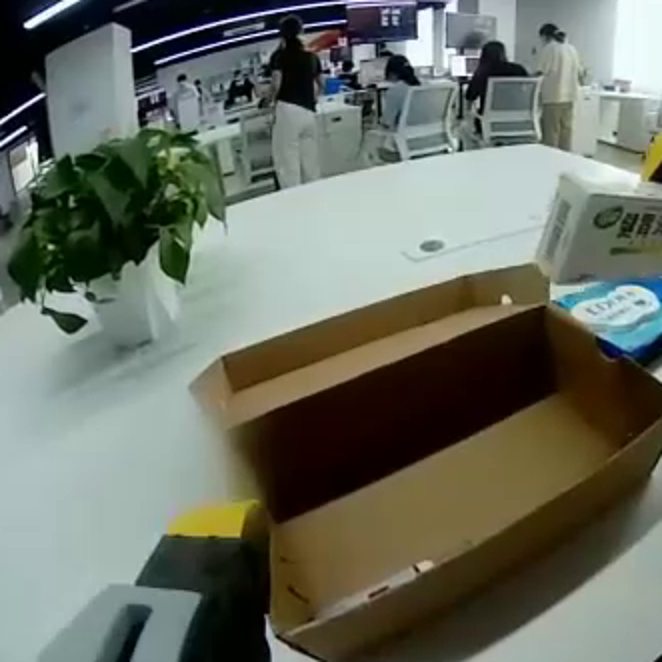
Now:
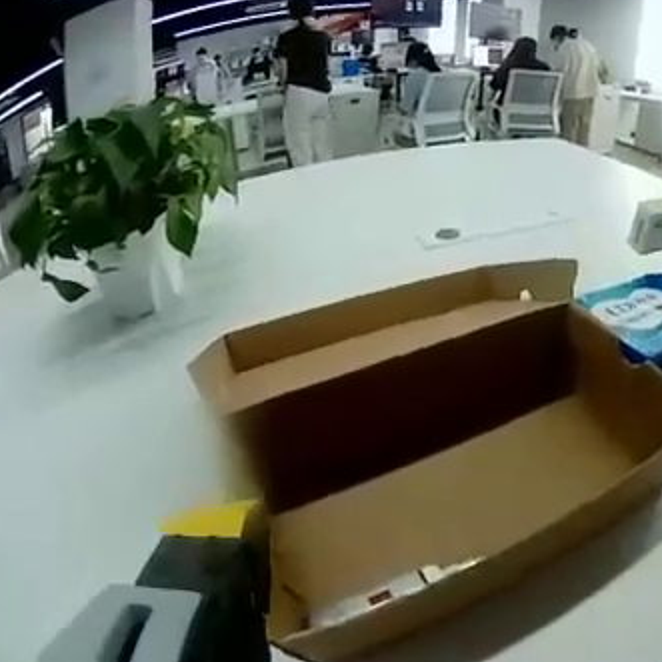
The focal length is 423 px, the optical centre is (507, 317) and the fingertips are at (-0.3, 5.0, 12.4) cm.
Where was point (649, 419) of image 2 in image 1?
[627, 409]
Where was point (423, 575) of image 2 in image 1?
[418, 568]
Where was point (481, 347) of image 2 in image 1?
[463, 352]
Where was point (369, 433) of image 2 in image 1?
[362, 440]
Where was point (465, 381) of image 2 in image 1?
[450, 384]
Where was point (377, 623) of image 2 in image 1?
[374, 615]
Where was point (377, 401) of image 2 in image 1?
[368, 408]
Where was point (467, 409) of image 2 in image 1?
[453, 412]
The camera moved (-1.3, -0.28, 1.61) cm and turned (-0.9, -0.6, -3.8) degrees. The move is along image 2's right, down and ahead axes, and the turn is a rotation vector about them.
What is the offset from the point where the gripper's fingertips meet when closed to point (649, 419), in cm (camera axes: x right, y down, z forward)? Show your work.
Same point in image 1: (627, 409)
Lens distortion: too large to triangulate
Estimated depth: about 30.7 cm
Right of the camera: about 10.9 cm
Down from the camera: about 7.8 cm
Offset = (right, down, depth) - fingertips = (10.9, 7.8, 30.7) - (-0.3, 5.0, 12.4) = (11.2, 2.8, 18.3) cm
Is that point where the fingertips would close? no
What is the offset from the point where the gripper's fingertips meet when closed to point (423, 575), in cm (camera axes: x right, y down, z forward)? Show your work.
Same point in image 1: (418, 568)
Lens distortion: noticeable, but triangulation still works here
With the camera's turn undone = (418, 568) rotated by (0.9, 0.6, 3.8) degrees = (407, 552)
Shift in y = 552 - 575 = -23 px
Pixels from centre = 552 - 317 = 235 px
Depth = (focal length * move down - pixels from centre * move ahead) / shift = (423 * (-0.28) - 235 * 1.61) / (-23) = (-118.44 - 378.35) / (-23) = -496.79 / (-23) = 21.6 cm
Right of the camera: about -5.0 cm
Down from the camera: about 15.4 cm
Offset = (right, down, depth) - fingertips = (-5.0, 15.4, 21.6) - (-0.3, 5.0, 12.4) = (-4.7, 10.4, 9.2) cm
Is that point where the fingertips would close? no
